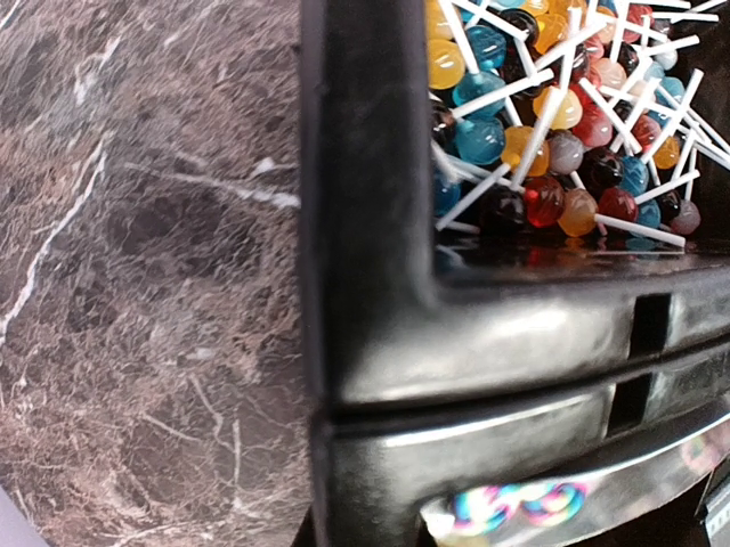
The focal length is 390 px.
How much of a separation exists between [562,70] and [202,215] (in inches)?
6.48

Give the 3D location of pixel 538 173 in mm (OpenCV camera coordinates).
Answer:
(53, -29, 101)

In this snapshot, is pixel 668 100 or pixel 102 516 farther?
pixel 102 516

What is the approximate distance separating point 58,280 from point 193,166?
110 mm

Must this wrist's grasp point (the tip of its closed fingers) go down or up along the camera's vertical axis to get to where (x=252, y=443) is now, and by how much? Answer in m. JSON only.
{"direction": "down", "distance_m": 0.038}

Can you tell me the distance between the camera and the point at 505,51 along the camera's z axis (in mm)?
95

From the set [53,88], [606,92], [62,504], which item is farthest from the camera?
[62,504]

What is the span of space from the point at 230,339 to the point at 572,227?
15.9 cm

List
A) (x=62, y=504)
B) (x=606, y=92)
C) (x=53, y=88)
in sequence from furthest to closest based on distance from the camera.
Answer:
(x=62, y=504), (x=53, y=88), (x=606, y=92)

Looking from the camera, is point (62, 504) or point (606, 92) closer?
point (606, 92)

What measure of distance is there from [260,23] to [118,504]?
311 mm

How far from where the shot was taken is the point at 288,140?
17.6 cm

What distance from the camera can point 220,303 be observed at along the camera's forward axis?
0.186m

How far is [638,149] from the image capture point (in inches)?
4.08

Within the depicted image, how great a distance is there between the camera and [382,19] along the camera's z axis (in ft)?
0.121

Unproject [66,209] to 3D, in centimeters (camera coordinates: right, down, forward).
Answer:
(-16.4, -3.8, 17.9)

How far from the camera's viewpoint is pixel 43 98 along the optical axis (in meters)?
0.170

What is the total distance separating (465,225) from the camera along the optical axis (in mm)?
102

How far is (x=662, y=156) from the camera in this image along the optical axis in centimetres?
10.5

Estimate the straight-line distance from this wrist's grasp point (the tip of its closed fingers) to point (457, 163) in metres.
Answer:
0.088

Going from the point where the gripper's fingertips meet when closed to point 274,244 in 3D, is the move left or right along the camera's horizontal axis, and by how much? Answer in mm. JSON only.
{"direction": "left", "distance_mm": 41}

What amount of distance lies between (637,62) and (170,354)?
0.247 m

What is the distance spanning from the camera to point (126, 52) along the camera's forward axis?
168 mm

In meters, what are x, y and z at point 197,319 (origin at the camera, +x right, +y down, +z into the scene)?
(-0.080, 0.022, 0.187)

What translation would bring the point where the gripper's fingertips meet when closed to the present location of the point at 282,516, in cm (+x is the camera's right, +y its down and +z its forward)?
(-4.6, 9.1, 11.0)

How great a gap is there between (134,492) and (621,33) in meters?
0.346

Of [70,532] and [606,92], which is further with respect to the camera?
[70,532]
